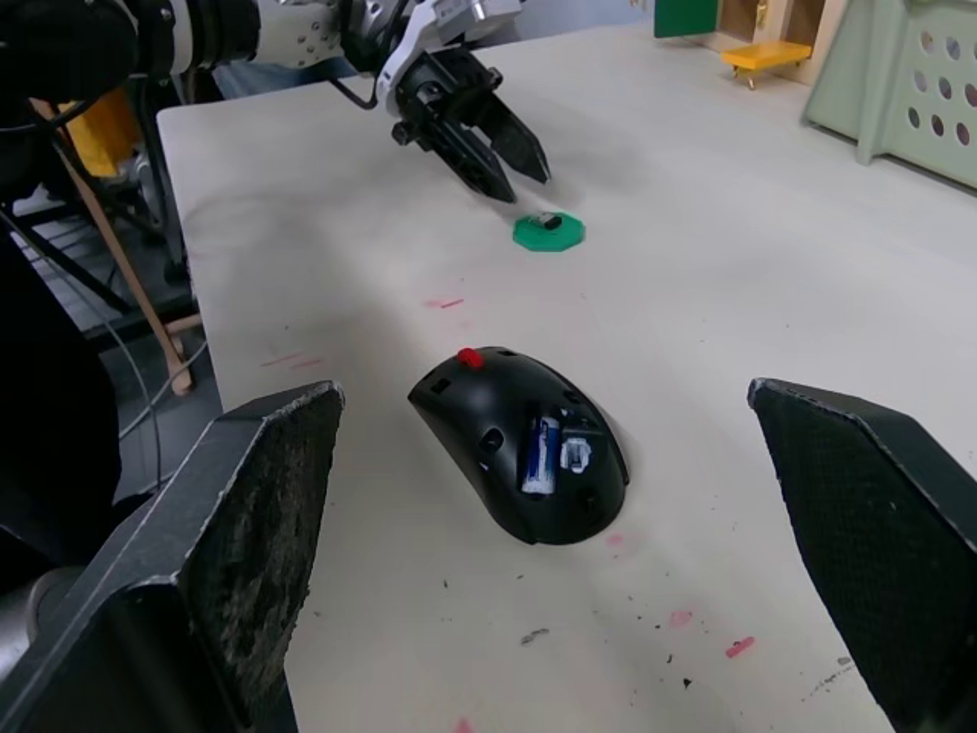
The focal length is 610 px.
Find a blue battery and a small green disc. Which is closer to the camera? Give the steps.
Blue battery: at (544, 431), depth ≈ 23.2 cm
Small green disc: at (547, 232), depth ≈ 38.8 cm
Compare the depths: 23.2 < 38.8
Closer: blue battery
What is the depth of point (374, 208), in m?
0.444
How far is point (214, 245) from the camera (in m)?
0.422
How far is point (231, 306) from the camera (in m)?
0.363
